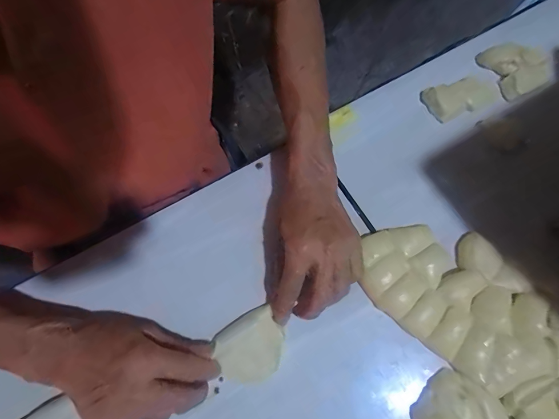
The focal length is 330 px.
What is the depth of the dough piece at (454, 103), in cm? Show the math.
Edges: (428, 111), (493, 85)
Physical size ≈ 8.6 cm
Size in pixels = √((493 - 428)² + (111 - 85)²) = 70 px
Depth = focal length × physical size / size in pixels = 330 × 8.6 / 70 = 40.5 cm
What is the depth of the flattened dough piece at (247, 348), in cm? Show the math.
Edges: (220, 367), (283, 329)
Physical size ≈ 7.3 cm
Size in pixels = √((283 - 220)² + (367 - 329)²) = 74 px
Depth = focal length × physical size / size in pixels = 330 × 7.3 / 74 = 32.6 cm
